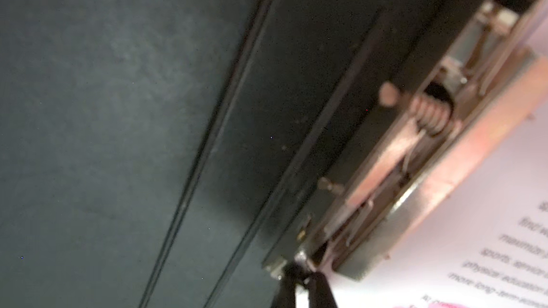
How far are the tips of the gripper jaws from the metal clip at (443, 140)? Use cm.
Distance from the fingertips to the metal clip at (443, 140): 6.1 centimeters.
